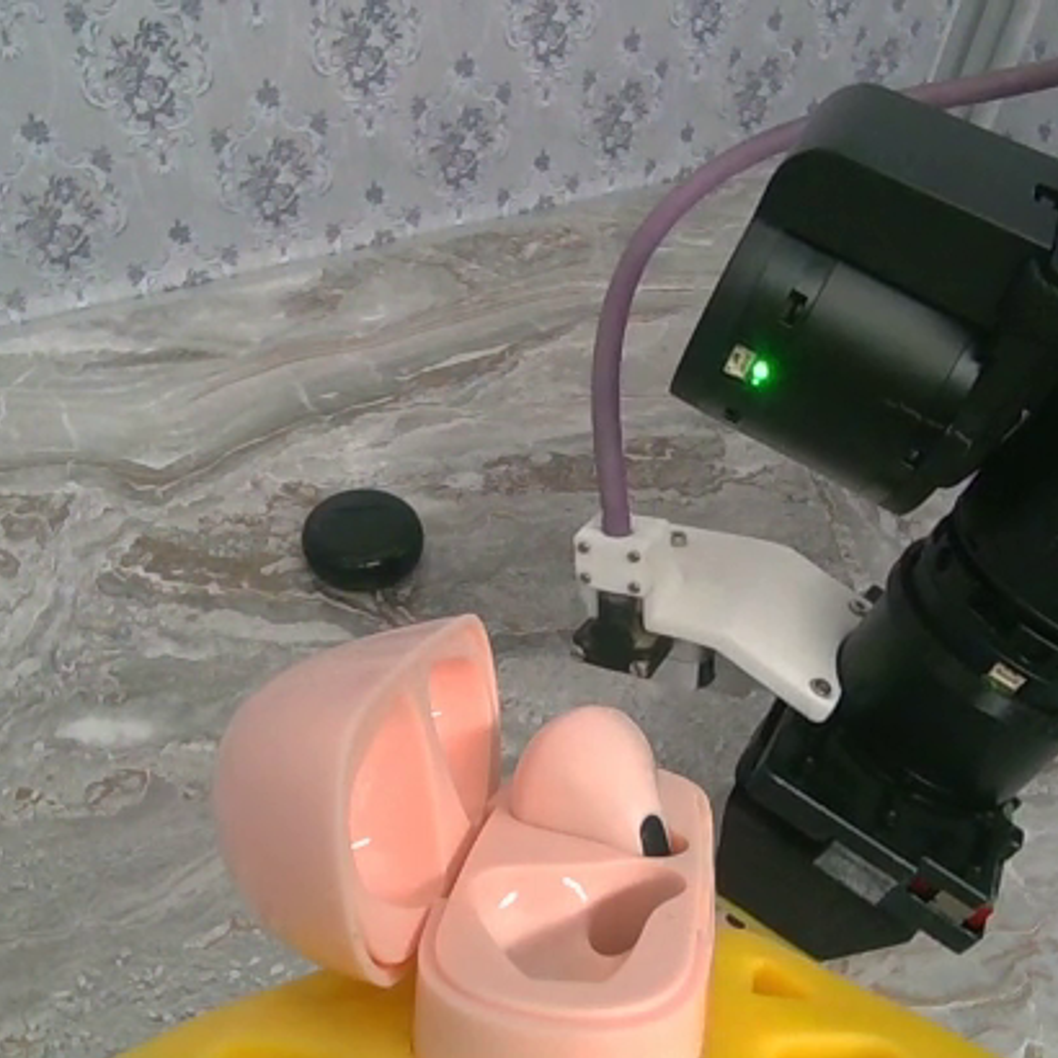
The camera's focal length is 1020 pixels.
the puck vs the charging case nearer	charging case
object width the puck (millimeters)	48
